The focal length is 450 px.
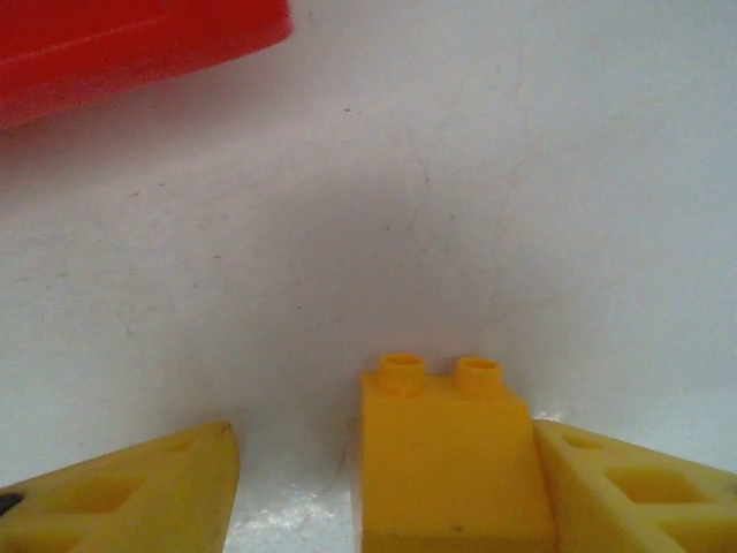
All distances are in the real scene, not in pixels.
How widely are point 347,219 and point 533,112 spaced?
0.046 metres

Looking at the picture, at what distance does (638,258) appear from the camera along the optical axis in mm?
101

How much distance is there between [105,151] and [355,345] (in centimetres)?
6.4

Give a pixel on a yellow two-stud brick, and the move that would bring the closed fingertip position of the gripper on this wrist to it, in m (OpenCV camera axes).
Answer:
(449, 461), offset (0.013, -0.002, -0.014)

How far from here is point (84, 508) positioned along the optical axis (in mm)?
68

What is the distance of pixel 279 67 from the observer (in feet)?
0.297

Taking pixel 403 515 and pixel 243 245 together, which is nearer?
pixel 403 515

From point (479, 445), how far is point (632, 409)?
48mm

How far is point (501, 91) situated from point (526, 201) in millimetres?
24

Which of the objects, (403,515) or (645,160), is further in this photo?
(645,160)

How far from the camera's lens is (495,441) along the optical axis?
0.082 meters

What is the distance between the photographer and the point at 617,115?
0.317 feet

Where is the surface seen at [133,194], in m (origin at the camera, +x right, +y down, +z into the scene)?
(-0.048, -0.017, 0.091)

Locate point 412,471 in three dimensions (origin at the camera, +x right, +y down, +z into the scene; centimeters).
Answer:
(0.8, 3.4, 7.8)

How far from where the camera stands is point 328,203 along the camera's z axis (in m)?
0.094

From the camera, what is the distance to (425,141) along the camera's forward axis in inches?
3.71

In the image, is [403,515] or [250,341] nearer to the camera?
[403,515]

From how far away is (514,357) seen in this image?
0.101 meters
